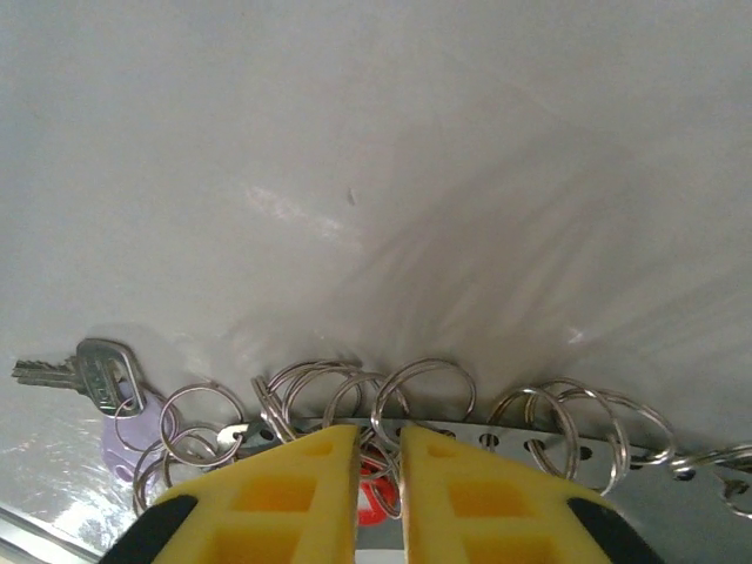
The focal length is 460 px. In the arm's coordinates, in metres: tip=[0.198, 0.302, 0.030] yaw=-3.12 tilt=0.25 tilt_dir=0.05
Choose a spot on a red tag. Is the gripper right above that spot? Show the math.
Red tag: at (369, 497)
Where the gripper would land: (393, 408)
Offset right in the picture: about -0.005 m
Offset up in the picture: about -0.026 m
Picture right, in the arm's axes = (cos(yaw), sin(yaw)) = (cos(-3.12), sin(-3.12)) = (-1.000, -0.022)
Picture up, in the arm's axes = (-sin(yaw), cos(yaw)) = (0.022, -1.000)
Move = offset right * picture right + offset up * picture up = -0.005 * (-1.000, -0.022) + (-0.026) * (0.022, -1.000) = (0.004, 0.026) m
Goal = tip + move = (0.198, 0.302) + (0.004, 0.026) = (0.202, 0.328) m
Length of the move = sqrt(0.004^2 + 0.026^2) = 0.026 m
Lined up (within 0.02 m)? 0.026 >= 0.02, so no
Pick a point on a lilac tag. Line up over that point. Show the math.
Lilac tag: at (123, 436)
Where the gripper would land: (393, 408)
Offset right in the picture: about -0.089 m
Offset up in the picture: about -0.037 m
Picture right, in the arm's axes = (cos(yaw), sin(yaw)) = (cos(-3.12), sin(-3.12)) = (-1.000, -0.022)
Picture up, in the arm's axes = (-sin(yaw), cos(yaw)) = (0.022, -1.000)
Move = offset right * picture right + offset up * picture up = -0.089 * (-1.000, -0.022) + (-0.037) * (0.022, -1.000) = (0.088, 0.039) m
Goal = tip + move = (0.198, 0.302) + (0.088, 0.039) = (0.286, 0.341) m
Length of the move = sqrt(0.088^2 + 0.039^2) = 0.096 m
Lined up before moving (within 0.02 m)? 0.096 >= 0.02, so no
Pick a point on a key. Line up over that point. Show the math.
Key: at (100, 370)
Where the gripper would land: (393, 408)
Offset right in the picture: about -0.087 m
Offset up in the picture: about -0.010 m (measured parallel to the ground, though from here the point appears above the landing spot)
Picture right, in the arm's axes = (cos(yaw), sin(yaw)) = (cos(-3.12), sin(-3.12)) = (-1.000, -0.022)
Picture up, in the arm's axes = (-sin(yaw), cos(yaw)) = (0.022, -1.000)
Move = offset right * picture right + offset up * picture up = -0.087 * (-1.000, -0.022) + (-0.010) * (0.022, -1.000) = (0.087, 0.012) m
Goal = tip + move = (0.198, 0.302) + (0.087, 0.012) = (0.285, 0.314) m
Length of the move = sqrt(0.087^2 + 0.012^2) = 0.088 m
Lined up before moving (within 0.02 m)? 0.088 >= 0.02, so no
